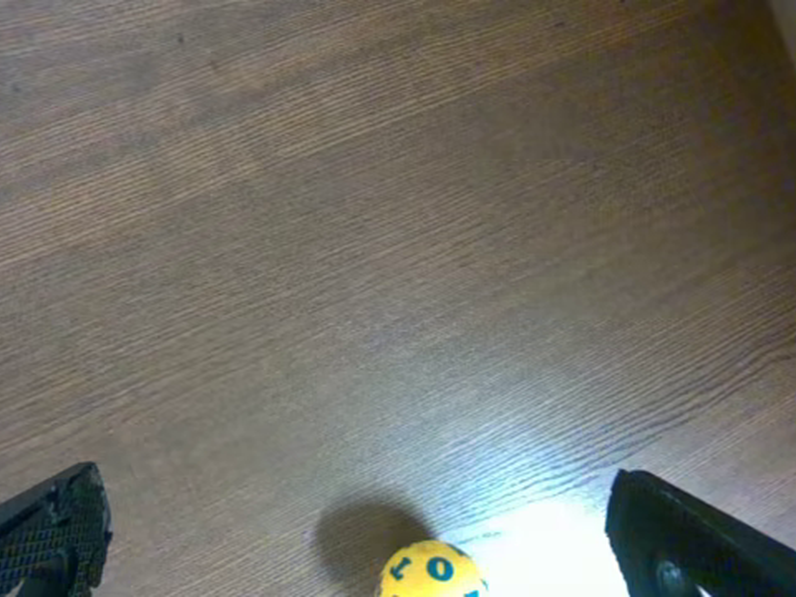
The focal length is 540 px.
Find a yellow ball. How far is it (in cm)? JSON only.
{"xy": [430, 571], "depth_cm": 29.9}
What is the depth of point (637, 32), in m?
0.40
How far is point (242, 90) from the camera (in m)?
0.33
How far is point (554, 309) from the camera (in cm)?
36.6
